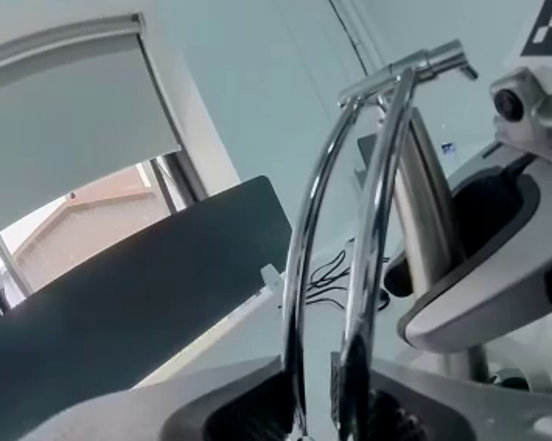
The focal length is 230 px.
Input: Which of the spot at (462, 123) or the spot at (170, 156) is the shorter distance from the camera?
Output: the spot at (170, 156)
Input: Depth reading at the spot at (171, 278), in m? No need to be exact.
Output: approx. 0.43 m
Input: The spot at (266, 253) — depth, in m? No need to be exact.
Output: approx. 0.55 m
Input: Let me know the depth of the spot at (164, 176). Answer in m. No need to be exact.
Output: approx. 0.91 m
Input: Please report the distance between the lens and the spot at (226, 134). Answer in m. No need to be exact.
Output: approx. 0.63 m
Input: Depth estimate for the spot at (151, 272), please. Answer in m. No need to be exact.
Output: approx. 0.41 m
